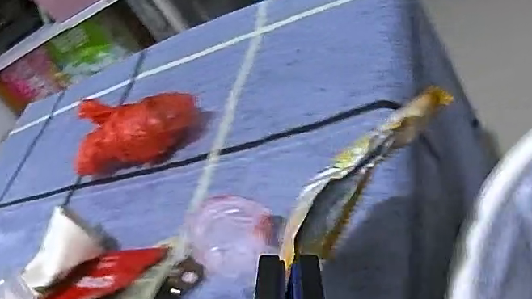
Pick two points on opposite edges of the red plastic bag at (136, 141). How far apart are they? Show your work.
Physical size ≈ 4.9 cm
Edges: (133, 102), (138, 164)
Size in pixels = √((138 − 133)² + (164 − 102)²) = 62 px
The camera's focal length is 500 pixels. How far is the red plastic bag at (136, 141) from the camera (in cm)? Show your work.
Distance = focal length × physical size / size in pixels = 500 × 4.9 / 62 = 39.5 cm
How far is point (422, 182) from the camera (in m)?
0.280
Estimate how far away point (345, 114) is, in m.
0.319
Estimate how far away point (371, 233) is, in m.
0.246
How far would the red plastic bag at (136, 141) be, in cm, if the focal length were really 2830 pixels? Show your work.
Distance = focal length × physical size / size in pixels = 2830 × 4.9 / 62 = 223.7 cm
